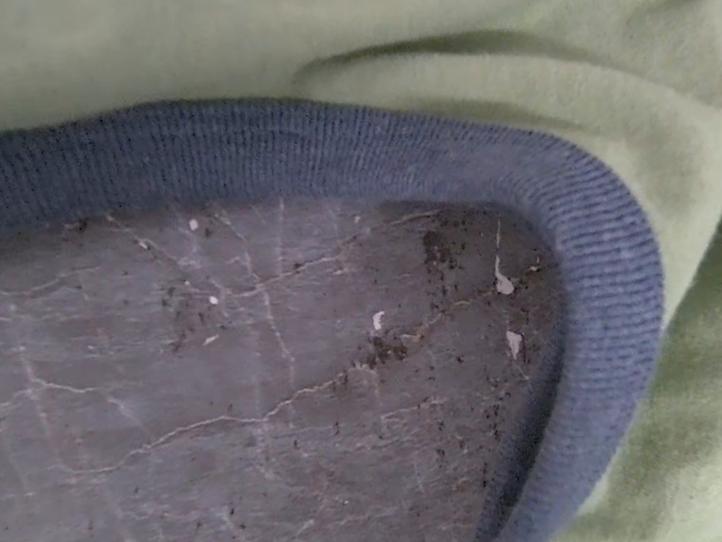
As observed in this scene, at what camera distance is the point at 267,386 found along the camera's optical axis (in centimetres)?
12.5

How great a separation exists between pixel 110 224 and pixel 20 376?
3.3cm

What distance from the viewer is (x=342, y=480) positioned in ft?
0.40

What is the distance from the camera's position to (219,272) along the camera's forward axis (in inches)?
4.98

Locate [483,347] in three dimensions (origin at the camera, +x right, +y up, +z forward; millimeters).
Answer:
(28, -16, 122)

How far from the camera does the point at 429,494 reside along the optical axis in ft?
0.40

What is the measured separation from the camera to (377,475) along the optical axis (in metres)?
0.12

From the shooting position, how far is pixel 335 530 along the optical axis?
0.401 ft

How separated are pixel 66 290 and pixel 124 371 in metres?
0.02

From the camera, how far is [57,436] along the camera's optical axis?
0.13 m

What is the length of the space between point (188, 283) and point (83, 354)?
0.079 ft

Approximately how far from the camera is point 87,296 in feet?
0.42

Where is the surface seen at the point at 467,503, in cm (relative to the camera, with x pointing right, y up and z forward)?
(2.4, -4.9, 12.0)

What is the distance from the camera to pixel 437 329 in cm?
12.3

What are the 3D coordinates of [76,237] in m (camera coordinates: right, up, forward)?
(-0.054, 0.005, 0.129)

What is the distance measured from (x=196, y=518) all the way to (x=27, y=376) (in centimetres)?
4.2

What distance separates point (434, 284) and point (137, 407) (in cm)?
6.6
